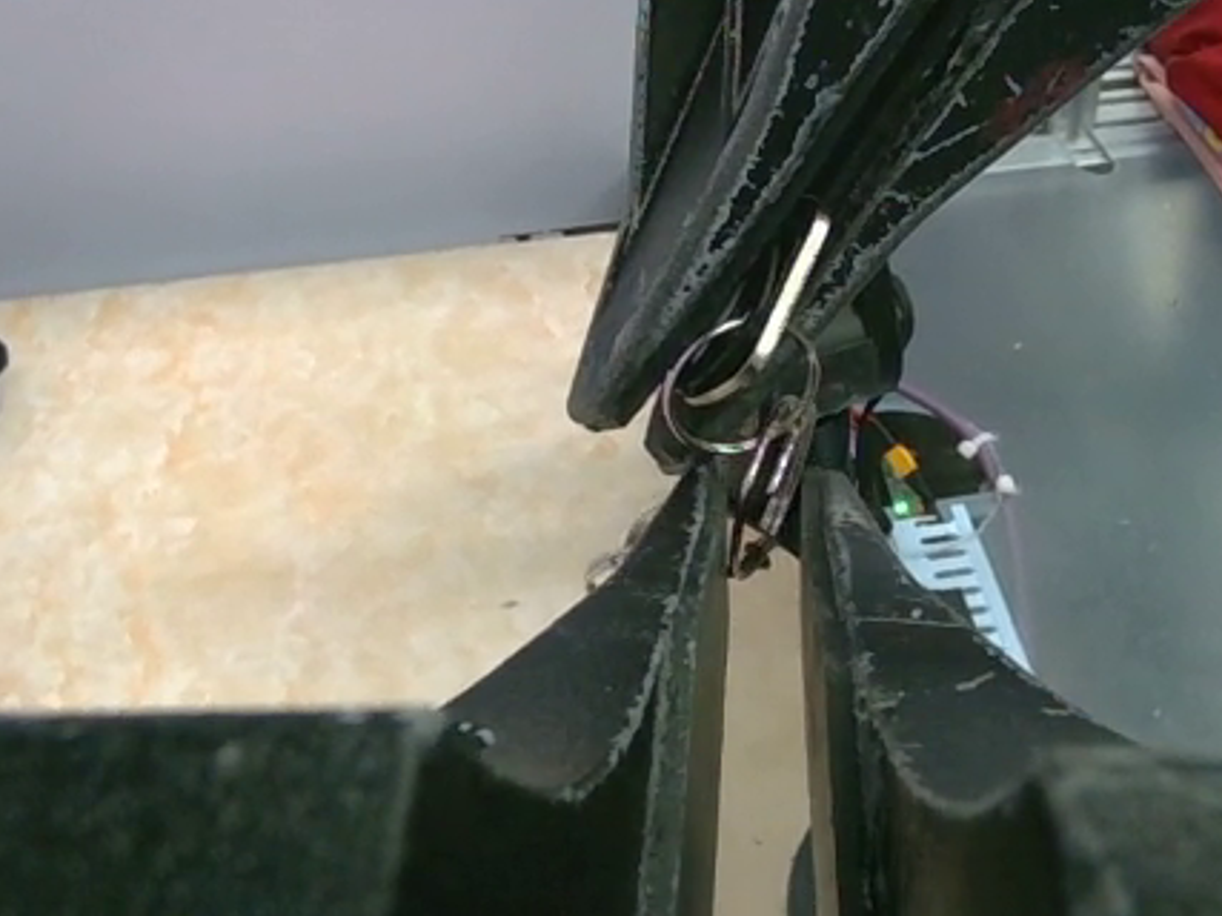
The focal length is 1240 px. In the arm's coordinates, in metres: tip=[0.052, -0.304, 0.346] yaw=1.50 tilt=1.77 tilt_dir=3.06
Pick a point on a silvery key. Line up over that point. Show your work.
Silvery key: at (794, 267)
Going straight down, the gripper lands at: (764, 507)
Offset right in the image ≈ 0.005 m
Offset up in the image ≈ 0.002 m
Image right, in the arm's axes = (cos(yaw), sin(yaw)) = (cos(1.50), sin(1.50)) = (0.071, 0.997)
Image up, in the arm's axes = (-sin(yaw), cos(yaw)) = (-0.997, 0.071)
Move = offset right × image right + offset up × image up = 0.005 × (0.071, 0.997) + 0.002 × (-0.997, 0.071) = (-0.002, 0.005) m
Target = tip + move = (0.052, -0.304) + (-0.002, 0.005) = (0.050, -0.299) m
Length of the move = √((-0.002)² + 0.005²) = 0.005 m
Lined up before moving (within 0.02 m)? 0.005 < 0.02, so yes
